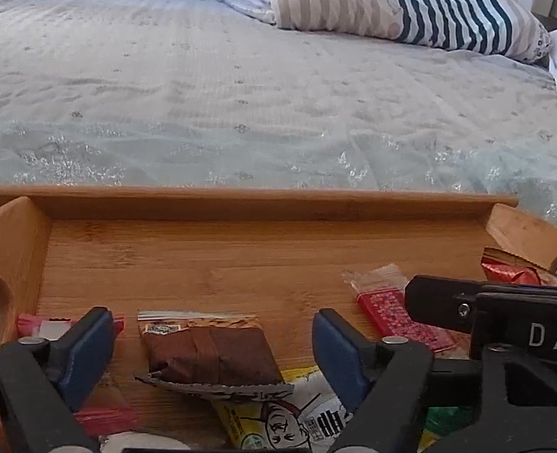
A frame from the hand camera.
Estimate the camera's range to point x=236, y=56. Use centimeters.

approx. 69.5 cm

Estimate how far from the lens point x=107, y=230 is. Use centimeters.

approx. 26.1 cm

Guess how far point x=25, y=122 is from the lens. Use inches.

approx. 15.0 in

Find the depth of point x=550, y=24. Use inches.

approx. 60.4 in

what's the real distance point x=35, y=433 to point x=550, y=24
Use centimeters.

approx. 199.2 cm

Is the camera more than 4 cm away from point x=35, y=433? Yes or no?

yes

